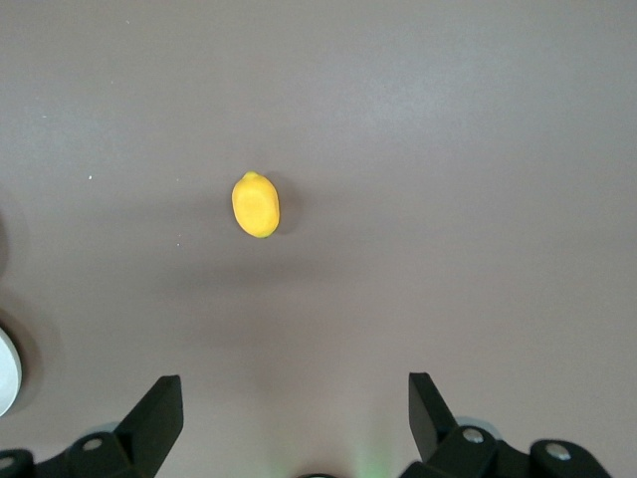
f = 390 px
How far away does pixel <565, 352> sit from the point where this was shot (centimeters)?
59.7 cm
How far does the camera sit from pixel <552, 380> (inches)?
24.0 in
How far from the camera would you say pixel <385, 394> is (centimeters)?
63.2 cm
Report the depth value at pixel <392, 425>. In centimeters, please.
64.8 cm
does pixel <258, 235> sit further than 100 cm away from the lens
No
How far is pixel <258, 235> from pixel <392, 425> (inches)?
15.7 in
